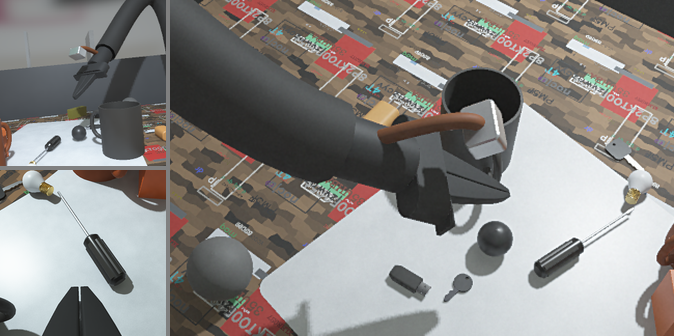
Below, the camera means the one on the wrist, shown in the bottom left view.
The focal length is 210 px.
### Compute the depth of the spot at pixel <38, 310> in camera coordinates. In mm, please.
Around 219 mm.

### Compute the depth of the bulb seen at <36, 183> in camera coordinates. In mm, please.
Around 270 mm.

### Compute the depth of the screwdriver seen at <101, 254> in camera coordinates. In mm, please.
Around 222 mm.

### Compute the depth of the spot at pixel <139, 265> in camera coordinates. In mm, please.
Around 237 mm.

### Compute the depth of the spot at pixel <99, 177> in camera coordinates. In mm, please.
Around 288 mm.

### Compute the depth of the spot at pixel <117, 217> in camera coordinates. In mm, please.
Around 267 mm.

